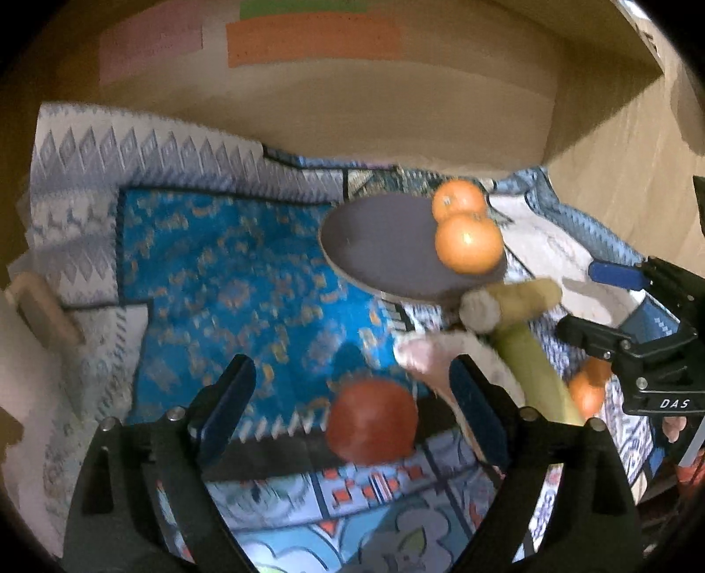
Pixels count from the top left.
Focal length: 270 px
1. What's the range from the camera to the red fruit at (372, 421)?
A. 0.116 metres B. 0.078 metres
A. 0.116 metres
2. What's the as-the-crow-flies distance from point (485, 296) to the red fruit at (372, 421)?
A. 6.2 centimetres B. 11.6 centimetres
B. 11.6 centimetres
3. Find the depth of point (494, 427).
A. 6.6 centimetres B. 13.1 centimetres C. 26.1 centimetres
A. 6.6 centimetres
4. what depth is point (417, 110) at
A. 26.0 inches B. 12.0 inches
B. 12.0 inches
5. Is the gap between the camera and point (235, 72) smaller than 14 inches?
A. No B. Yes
B. Yes
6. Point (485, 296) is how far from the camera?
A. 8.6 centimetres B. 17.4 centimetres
B. 17.4 centimetres
